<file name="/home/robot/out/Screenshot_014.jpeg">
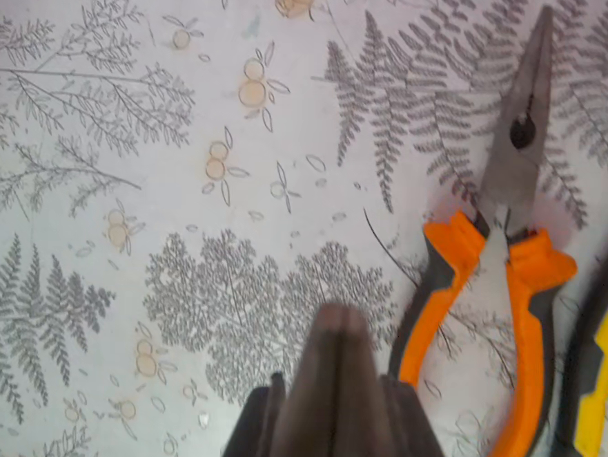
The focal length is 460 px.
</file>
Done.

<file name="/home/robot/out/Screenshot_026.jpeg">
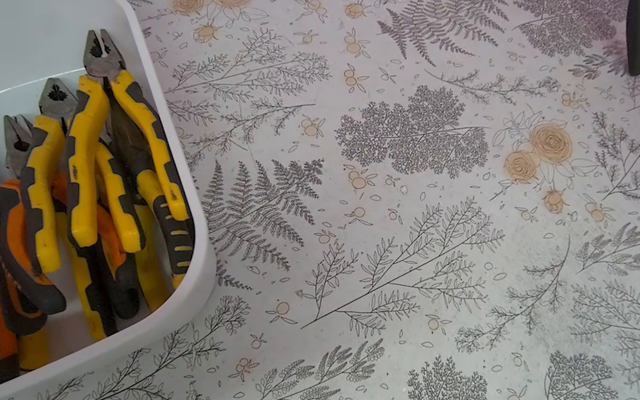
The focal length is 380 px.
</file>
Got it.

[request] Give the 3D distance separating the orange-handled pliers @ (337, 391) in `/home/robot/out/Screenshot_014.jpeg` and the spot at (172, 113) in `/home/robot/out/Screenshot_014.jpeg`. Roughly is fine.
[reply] About 18 cm.
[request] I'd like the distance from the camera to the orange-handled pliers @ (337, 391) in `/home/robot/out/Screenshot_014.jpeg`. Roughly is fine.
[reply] 7 cm or so.
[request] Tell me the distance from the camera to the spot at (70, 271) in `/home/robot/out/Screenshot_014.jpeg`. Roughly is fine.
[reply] 25 cm from the camera.
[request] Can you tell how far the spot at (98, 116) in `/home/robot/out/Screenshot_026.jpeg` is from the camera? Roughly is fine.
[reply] Depth: 28 cm.
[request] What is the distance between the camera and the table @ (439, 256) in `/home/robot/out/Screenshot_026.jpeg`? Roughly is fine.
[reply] 27 cm from the camera.
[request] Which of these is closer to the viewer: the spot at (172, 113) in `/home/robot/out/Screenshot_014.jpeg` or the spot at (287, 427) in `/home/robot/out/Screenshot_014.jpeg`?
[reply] I'd say the spot at (287, 427) in `/home/robot/out/Screenshot_014.jpeg`.
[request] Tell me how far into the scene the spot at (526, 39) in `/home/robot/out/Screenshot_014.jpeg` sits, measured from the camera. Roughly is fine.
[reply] I'd estimate 17 cm.
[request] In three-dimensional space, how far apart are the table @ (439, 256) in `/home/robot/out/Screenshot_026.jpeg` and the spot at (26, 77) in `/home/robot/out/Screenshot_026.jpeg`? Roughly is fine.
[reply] My estimate is 33 cm.
